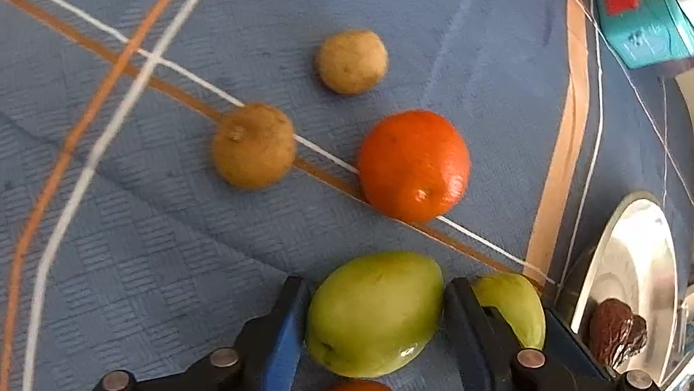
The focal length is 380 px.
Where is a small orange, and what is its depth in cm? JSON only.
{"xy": [415, 162], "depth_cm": 11.6}
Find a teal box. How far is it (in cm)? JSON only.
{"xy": [643, 21], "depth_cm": 23.6}
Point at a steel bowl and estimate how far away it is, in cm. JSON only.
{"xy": [629, 265], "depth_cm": 25.4}
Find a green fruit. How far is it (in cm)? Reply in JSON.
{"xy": [374, 312], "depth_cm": 10.1}
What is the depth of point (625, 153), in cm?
24.8
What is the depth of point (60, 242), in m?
0.084
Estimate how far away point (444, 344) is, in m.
0.152
